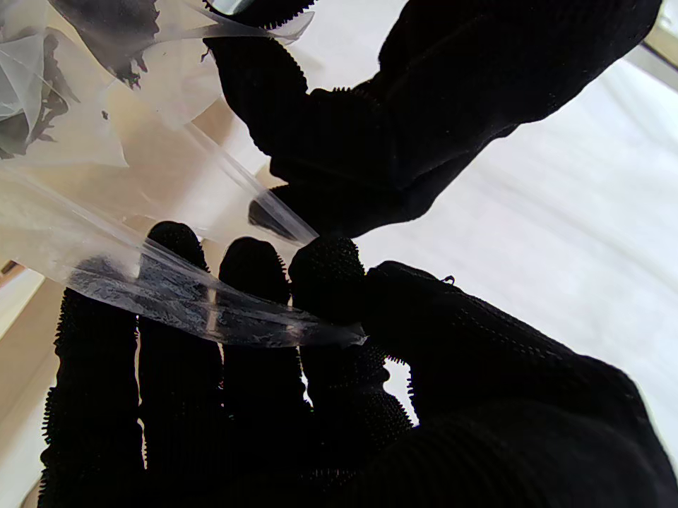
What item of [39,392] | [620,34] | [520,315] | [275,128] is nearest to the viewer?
[620,34]

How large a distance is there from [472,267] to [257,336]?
0.58 meters

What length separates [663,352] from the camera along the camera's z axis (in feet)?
2.16

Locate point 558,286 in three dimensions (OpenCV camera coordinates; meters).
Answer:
(0.357, 0.054, 0.661)

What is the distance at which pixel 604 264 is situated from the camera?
2.333 ft

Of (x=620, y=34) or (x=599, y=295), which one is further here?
(x=599, y=295)

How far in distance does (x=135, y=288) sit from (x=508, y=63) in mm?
108

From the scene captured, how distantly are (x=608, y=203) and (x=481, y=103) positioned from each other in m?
0.84

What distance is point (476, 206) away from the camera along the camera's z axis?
27.34 inches

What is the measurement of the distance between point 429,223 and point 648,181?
54.2 cm

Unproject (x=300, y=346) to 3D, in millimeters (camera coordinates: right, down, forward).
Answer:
(-11, 25, 103)

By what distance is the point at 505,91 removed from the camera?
0.10 metres

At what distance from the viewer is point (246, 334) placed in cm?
9.9

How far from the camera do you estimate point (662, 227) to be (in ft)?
2.61

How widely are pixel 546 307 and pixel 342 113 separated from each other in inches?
24.93

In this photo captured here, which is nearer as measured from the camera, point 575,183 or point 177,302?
point 177,302

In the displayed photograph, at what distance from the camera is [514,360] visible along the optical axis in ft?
0.21

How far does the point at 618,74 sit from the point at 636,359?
2.197ft

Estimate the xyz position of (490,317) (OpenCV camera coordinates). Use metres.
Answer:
(0.027, 0.011, 0.071)

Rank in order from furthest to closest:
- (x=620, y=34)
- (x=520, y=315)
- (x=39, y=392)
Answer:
(x=520, y=315) > (x=39, y=392) > (x=620, y=34)

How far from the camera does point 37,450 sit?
40.3cm

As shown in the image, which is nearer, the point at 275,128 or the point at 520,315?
the point at 275,128

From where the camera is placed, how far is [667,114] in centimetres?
95.3
